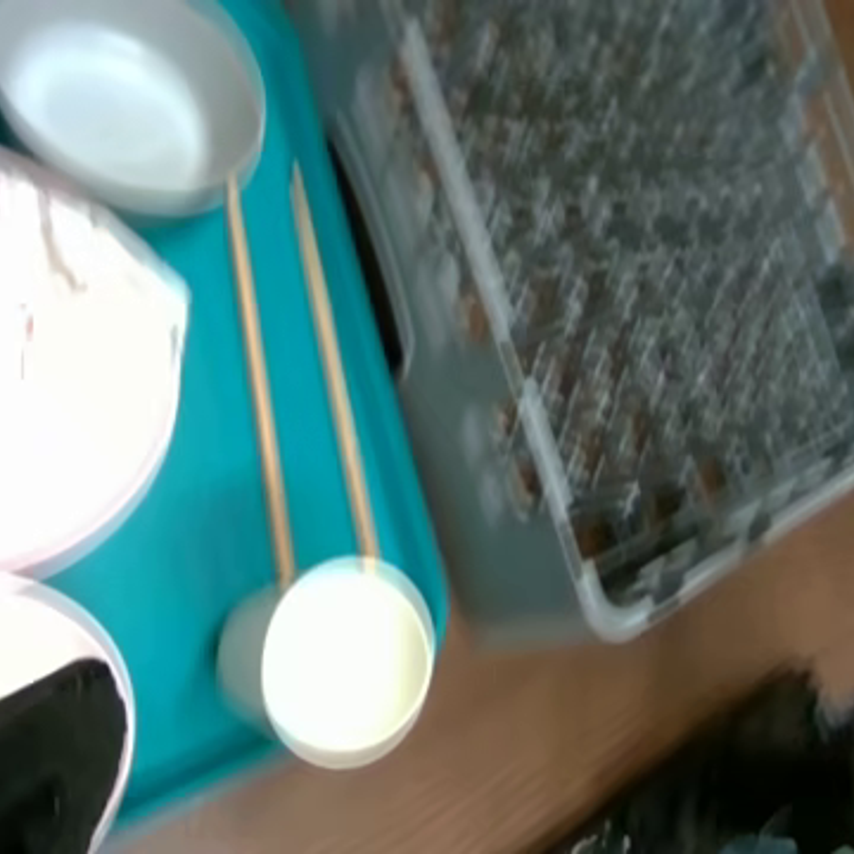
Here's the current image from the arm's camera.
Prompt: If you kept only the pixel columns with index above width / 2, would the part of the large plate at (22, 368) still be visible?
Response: no

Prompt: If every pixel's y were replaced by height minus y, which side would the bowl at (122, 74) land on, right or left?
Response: left

